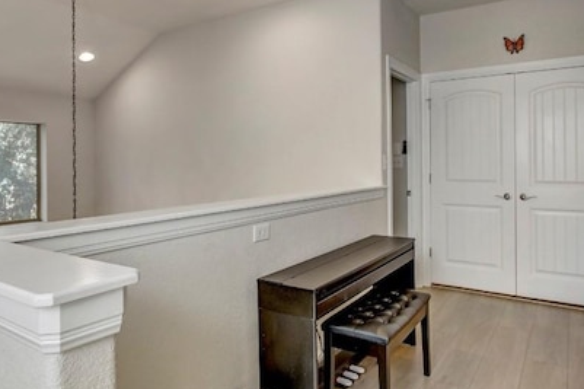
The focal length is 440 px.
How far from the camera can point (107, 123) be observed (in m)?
5.34

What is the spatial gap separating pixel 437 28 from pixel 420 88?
58 centimetres

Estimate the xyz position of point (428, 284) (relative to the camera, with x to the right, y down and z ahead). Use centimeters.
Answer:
(132, 85, 435)

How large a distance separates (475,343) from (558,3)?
9.19 ft

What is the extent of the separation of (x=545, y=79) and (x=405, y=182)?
59.4 inches

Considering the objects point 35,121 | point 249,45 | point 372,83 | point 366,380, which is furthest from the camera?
point 35,121

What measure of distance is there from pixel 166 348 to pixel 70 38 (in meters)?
3.61

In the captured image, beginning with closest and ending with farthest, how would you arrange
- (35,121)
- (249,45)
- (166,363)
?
(166,363) < (249,45) < (35,121)

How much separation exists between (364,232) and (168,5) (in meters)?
2.59

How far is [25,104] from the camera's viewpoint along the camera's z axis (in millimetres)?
4868

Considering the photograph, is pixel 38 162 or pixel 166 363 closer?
pixel 166 363

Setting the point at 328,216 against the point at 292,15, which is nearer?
the point at 328,216

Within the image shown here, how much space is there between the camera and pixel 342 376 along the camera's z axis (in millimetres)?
2704

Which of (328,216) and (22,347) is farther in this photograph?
(328,216)

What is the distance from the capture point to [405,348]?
3.11m

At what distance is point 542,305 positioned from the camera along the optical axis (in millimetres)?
3806

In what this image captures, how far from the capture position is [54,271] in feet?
3.03

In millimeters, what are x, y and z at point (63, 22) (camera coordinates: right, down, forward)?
(-2083, -1573, 3952)

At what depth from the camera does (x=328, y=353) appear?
225cm

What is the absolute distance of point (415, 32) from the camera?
4079 millimetres

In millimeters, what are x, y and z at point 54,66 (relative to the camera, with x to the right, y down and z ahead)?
(-2471, -1343, 4552)

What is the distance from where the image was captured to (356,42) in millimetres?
3415

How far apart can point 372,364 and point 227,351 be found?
1.24 meters
